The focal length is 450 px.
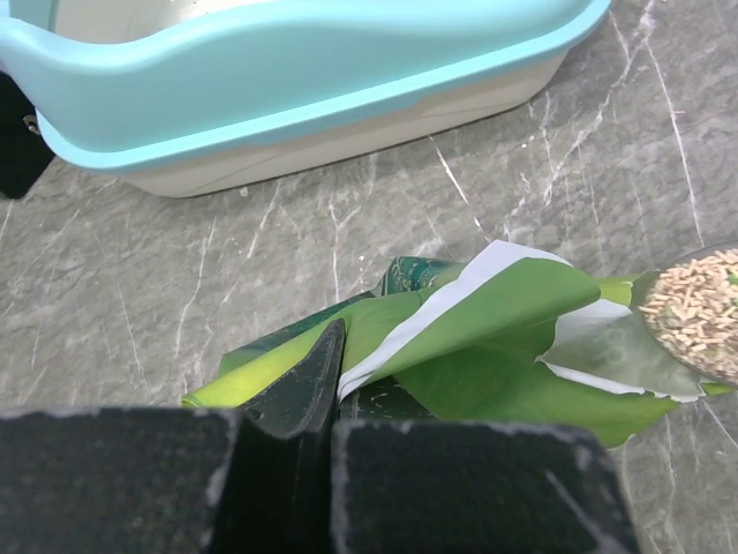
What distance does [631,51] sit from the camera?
411 mm

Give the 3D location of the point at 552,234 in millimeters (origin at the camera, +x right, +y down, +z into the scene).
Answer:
(150, -37, 365)

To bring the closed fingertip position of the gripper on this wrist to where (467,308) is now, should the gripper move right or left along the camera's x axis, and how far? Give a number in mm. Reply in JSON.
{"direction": "right", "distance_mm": 29}

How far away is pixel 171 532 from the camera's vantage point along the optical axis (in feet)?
0.095

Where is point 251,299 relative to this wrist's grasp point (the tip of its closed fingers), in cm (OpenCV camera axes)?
(-9.3, -0.1, 23.9)

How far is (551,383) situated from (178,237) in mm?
368

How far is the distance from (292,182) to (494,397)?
12.64 inches

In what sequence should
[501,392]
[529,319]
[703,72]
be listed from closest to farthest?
1. [529,319]
2. [501,392]
3. [703,72]

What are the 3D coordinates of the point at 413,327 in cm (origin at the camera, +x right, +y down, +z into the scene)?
(1.1, 1.1, 10.6)

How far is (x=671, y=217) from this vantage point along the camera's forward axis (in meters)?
0.354

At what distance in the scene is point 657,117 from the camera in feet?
1.263

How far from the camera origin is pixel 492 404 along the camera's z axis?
15.1cm

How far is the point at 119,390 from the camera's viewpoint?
1.248 feet

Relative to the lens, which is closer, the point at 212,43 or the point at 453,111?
the point at 212,43

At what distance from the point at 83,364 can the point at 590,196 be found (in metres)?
0.458

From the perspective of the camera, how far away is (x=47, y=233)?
0.447 meters

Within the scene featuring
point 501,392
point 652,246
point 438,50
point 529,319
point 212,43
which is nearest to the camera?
point 529,319

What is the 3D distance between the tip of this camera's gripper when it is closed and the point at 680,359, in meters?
0.117

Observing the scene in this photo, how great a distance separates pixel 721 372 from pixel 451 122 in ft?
0.992

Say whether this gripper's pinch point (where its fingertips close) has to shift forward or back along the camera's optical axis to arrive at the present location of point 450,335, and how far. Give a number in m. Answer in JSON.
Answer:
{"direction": "back", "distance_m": 0.048}

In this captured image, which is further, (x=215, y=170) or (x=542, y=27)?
(x=215, y=170)

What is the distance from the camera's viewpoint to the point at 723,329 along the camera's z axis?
152 mm

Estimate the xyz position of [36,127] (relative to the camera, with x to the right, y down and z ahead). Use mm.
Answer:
(-341, -157, 459)

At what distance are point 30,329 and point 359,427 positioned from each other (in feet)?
1.618

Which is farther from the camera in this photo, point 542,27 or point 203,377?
point 203,377

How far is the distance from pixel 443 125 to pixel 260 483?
394 mm

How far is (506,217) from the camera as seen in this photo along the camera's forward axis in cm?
37.6
